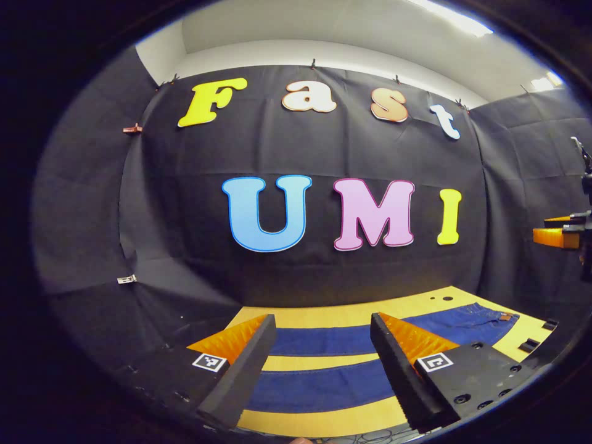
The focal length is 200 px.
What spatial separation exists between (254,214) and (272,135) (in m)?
0.347

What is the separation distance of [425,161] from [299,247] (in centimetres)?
71.4

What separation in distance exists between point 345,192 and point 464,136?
0.881 meters

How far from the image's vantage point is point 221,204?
2.343 feet

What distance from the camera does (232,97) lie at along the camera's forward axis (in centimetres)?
68.0

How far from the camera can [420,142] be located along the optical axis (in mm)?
721

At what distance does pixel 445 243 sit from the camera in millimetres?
719

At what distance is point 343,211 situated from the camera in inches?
28.38

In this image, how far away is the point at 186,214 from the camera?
0.722 m

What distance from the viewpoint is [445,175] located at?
71.9cm

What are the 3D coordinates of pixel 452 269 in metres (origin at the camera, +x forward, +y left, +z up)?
(0.716, -0.760, -0.265)

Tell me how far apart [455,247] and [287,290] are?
0.823 meters

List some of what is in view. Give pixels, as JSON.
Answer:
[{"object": "yellow wooden table", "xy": [329, 420]}, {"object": "jeans", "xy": [324, 385]}]

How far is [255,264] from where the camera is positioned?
2.480 feet

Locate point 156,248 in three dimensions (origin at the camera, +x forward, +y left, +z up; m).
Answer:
(0.726, 0.640, -0.127)
